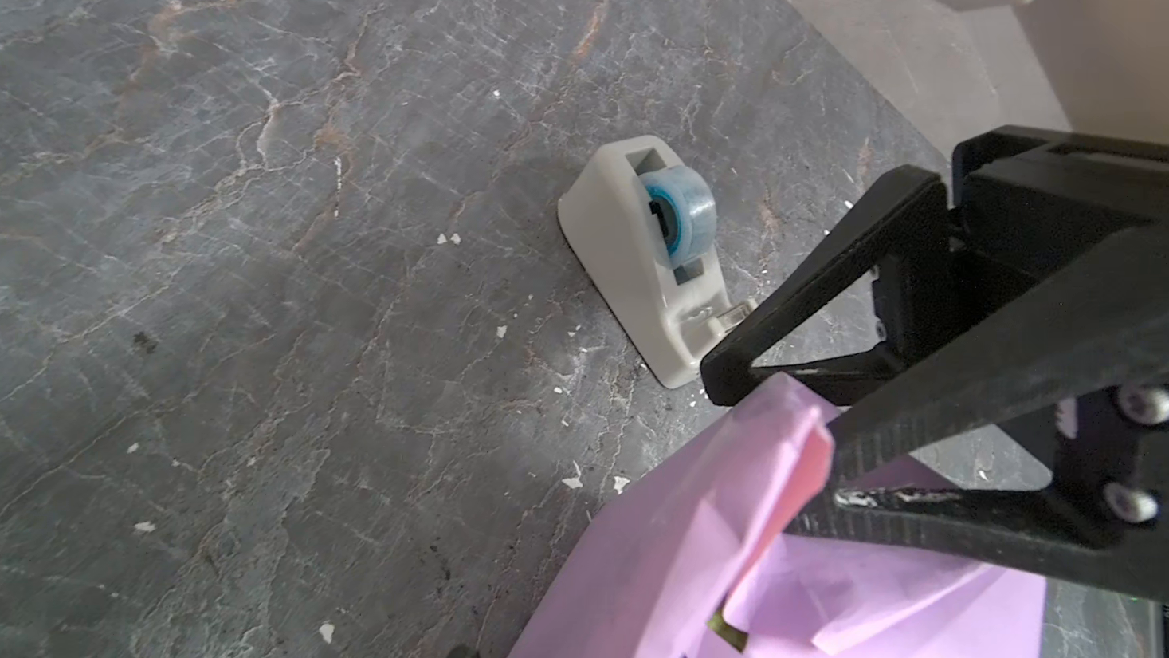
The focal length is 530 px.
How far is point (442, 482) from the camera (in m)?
0.223
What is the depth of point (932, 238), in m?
0.143
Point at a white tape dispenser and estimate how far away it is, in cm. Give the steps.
Location: (644, 251)
Opposite edges: (600, 293), (716, 219)
Size in pixels = √((716 - 600)² + (293 - 219)²) = 138 px
Real size ≈ 6.7 cm
Distance from the camera = focal length · real size / size in pixels = 530 · 6.7 / 138 = 25.7 cm
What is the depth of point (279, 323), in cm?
22.2
